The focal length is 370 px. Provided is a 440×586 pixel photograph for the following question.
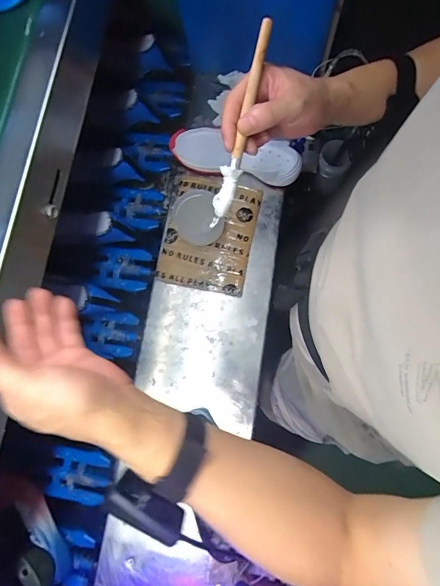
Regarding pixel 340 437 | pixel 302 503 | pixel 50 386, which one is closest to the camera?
pixel 50 386

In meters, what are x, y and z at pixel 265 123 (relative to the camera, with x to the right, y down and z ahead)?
(0.044, -0.165, 0.359)

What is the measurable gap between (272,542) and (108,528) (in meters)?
0.532

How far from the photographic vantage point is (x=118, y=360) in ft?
2.546

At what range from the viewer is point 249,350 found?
0.724 metres

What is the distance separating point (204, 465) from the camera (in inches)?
11.72

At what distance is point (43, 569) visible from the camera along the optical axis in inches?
25.08

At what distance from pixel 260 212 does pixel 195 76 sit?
0.416 meters

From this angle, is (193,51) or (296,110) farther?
(193,51)

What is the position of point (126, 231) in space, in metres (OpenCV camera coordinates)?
(-0.203, -0.135, 0.807)

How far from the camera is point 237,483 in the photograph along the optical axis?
0.300m

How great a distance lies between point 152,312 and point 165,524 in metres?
0.488

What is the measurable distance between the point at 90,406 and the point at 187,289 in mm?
488

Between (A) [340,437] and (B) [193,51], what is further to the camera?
(B) [193,51]

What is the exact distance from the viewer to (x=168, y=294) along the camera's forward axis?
76.5cm

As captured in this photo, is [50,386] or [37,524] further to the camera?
[37,524]

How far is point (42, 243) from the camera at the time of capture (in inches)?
17.18

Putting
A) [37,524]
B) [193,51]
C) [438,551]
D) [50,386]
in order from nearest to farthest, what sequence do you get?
[438,551], [50,386], [37,524], [193,51]

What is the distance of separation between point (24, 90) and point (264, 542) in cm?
51.0

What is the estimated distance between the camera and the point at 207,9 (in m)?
0.749

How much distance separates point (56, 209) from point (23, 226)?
0.050m

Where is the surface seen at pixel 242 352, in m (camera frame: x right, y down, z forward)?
(0.044, 0.116, 0.725)

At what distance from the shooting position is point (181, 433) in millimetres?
310
